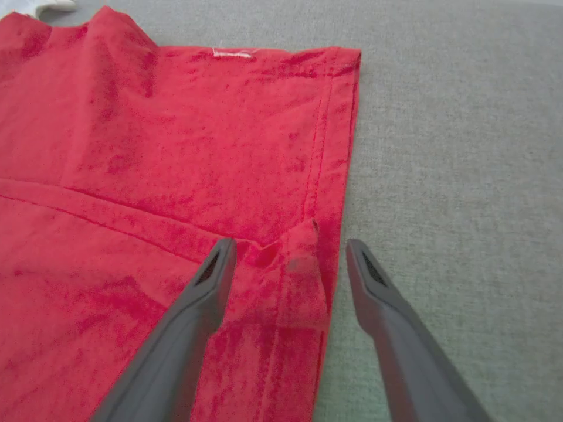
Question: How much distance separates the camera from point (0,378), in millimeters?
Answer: about 111mm

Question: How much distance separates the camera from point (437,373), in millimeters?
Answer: about 57mm

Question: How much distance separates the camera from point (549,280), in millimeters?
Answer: about 115mm

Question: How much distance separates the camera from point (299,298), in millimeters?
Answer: about 105mm

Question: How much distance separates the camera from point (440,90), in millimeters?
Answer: about 174mm

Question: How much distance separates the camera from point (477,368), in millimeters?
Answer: about 102mm

